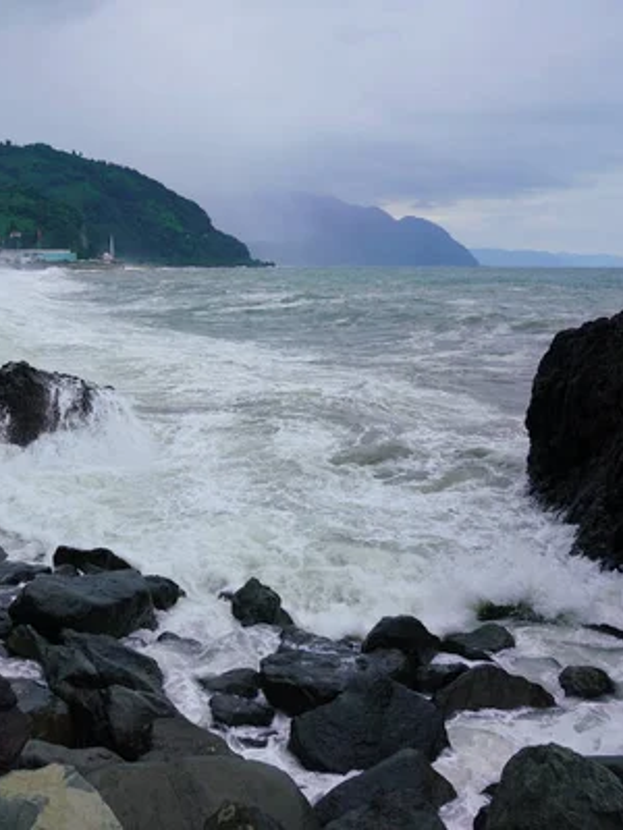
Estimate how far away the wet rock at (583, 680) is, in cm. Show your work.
Opposite edges: (559, 683), (615, 683)
Actual span: about 38.7 cm
Span in pixels = 615 - 559 = 56 px
Focal length: about 790 px
Distance = focal length * actual span / span in pixels = 790 * 38.7 / 56 = 545.9 cm
